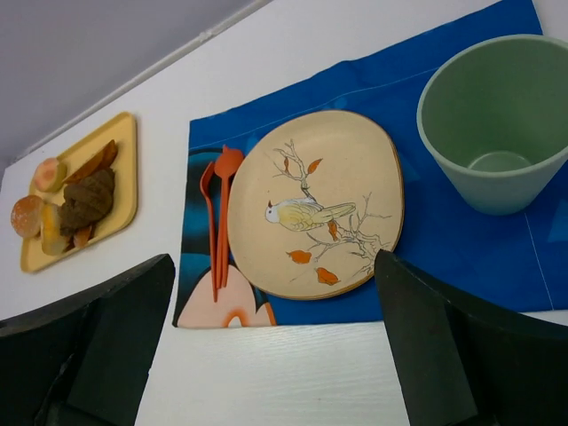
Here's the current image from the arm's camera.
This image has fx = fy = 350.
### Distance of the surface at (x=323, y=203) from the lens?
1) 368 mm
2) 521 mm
1)

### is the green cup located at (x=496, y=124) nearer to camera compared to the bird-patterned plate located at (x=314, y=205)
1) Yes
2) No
1)

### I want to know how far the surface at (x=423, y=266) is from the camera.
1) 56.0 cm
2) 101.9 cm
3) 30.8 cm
3)

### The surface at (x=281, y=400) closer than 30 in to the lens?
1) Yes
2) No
1)

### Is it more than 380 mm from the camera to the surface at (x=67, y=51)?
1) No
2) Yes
2)

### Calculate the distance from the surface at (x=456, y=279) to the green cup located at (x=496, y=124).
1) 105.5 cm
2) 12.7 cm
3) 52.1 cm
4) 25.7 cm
2)

